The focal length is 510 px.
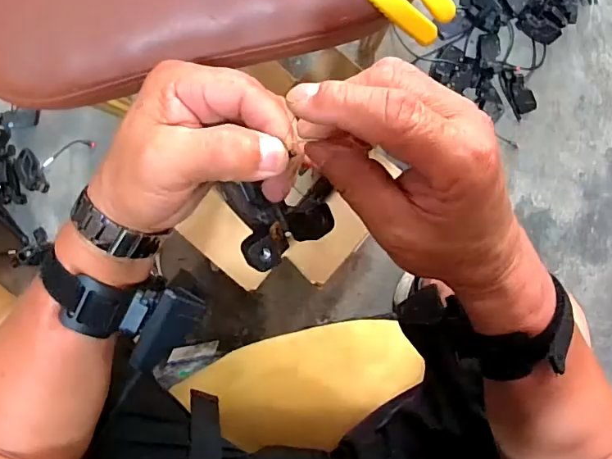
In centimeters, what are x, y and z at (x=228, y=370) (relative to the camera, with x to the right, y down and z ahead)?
(-8.8, 16.8, 57.6)

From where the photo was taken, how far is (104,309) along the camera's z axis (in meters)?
0.27

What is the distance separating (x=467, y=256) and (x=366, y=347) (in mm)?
373

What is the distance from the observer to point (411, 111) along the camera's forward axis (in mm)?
192

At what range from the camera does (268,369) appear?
1.885 ft

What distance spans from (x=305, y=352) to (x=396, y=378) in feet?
0.37

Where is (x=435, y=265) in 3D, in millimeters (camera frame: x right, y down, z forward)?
(63, 18, 239)

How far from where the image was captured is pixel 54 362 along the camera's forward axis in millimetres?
268

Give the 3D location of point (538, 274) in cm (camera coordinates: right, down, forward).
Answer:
(13.2, 2.8, 26.3)

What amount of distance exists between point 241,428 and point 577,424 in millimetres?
385

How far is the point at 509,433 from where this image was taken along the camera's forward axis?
0.30 metres

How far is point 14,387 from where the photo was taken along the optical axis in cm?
26.4

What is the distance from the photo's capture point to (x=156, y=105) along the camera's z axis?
233 mm

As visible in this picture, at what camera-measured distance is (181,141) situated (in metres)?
0.22

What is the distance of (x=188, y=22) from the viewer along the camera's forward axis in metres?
0.31
